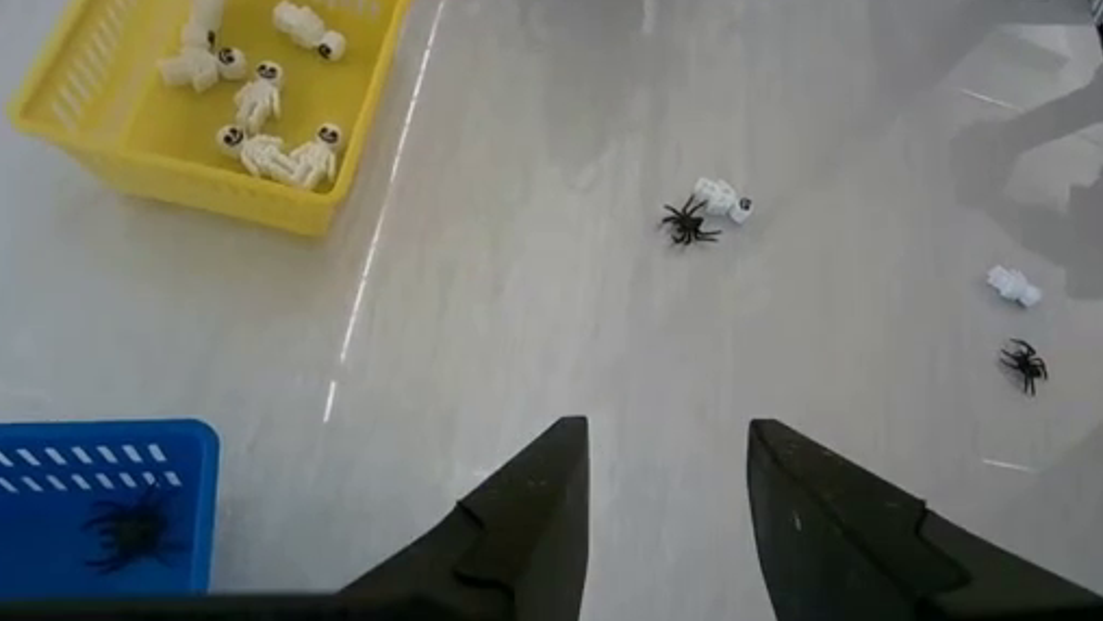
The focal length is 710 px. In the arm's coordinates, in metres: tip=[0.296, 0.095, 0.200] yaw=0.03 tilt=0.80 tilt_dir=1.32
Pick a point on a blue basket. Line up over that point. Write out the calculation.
Blue basket: pixel (9, 483)
Where the gripper would land: (498, 565)
Gap right in the image ≈ -0.168 m
Gap up in the image ≈ 0.020 m
Image right, in the arm's axes = (cos(yaw), sin(yaw)) = (cos(0.03), sin(0.03)) = (1.000, 0.030)
Image up, in the arm's axes = (-sin(yaw), cos(yaw)) = (-0.030, 1.000)
Move = gap right * image right + gap up * image up = -0.168 * (1.000, 0.030) + 0.020 * (-0.030, 1.000) = (-0.169, 0.015) m
Target = tip + move = (0.296, 0.095) + (-0.169, 0.015) = (0.127, 0.110) m
Length of the move = sqrt((-0.169)^2 + 0.015^2) = 0.170 m
Already lined up (within 0.02 m)? 0.170 >= 0.02, so no
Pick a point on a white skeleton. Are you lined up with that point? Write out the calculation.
White skeleton: pixel (257, 100)
Where the gripper would land: (498, 565)
Gap right in the image ≈ -0.124 m
Gap up in the image ≈ 0.195 m
Image right, in the arm's axes = (cos(yaw), sin(yaw)) = (cos(0.03), sin(0.03)) = (1.000, 0.030)
Image up, in the arm's axes = (-sin(yaw), cos(yaw)) = (-0.030, 1.000)
Move = gap right * image right + gap up * image up = -0.124 * (1.000, 0.030) + 0.195 * (-0.030, 1.000) = (-0.130, 0.191) m
Target = tip + move = (0.296, 0.095) + (-0.130, 0.191) = (0.166, 0.286) m
Length of the move = sqrt((-0.130)^2 + 0.191^2) = 0.231 m
Lined up (within 0.02 m)? 0.231 >= 0.02, so no
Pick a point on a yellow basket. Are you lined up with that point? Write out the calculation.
Yellow basket: pixel (135, 127)
Where the gripper would land: (498, 565)
Gap right in the image ≈ -0.170 m
Gap up in the image ≈ 0.174 m
Image right, in the arm's axes = (cos(yaw), sin(yaw)) = (cos(0.03), sin(0.03)) = (1.000, 0.030)
Image up, in the arm's axes = (-sin(yaw), cos(yaw)) = (-0.030, 1.000)
Move = gap right * image right + gap up * image up = -0.170 * (1.000, 0.030) + 0.174 * (-0.030, 1.000) = (-0.175, 0.169) m
Target = tip + move = (0.296, 0.095) + (-0.175, 0.169) = (0.121, 0.264) m
Length of the move = sqrt((-0.175)^2 + 0.169^2) = 0.243 m
Lined up (within 0.02 m)? 0.243 >= 0.02, so no
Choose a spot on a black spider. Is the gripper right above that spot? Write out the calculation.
Black spider: pixel (685, 222)
Where the gripper would land: (498, 565)
Gap right in the image ≈ 0.090 m
Gap up in the image ≈ 0.177 m
Image right, in the arm's axes = (cos(yaw), sin(yaw)) = (cos(0.03), sin(0.03)) = (1.000, 0.030)
Image up, in the arm's axes = (-sin(yaw), cos(yaw)) = (-0.030, 1.000)
Move = gap right * image right + gap up * image up = 0.090 * (1.000, 0.030) + 0.177 * (-0.030, 1.000) = (0.085, 0.180) m
Target = tip + move = (0.296, 0.095) + (0.085, 0.180) = (0.381, 0.275) m
Length of the move = sqrt(0.085^2 + 0.180^2) = 0.199 m
Lined up (within 0.02 m)? 0.199 >= 0.02, so no
